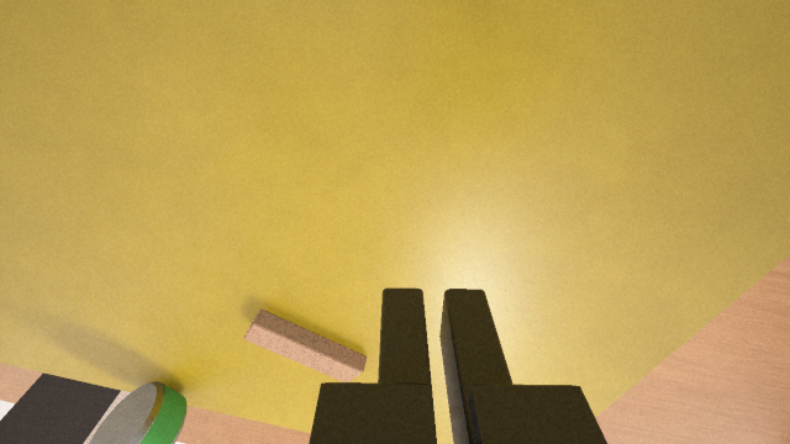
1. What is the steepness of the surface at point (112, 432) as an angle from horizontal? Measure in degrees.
90
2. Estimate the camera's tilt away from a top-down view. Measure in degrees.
43
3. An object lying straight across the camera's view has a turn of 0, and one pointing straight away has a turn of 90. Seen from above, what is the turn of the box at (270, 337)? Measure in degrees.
30
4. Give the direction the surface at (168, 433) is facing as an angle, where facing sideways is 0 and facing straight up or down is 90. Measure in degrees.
2
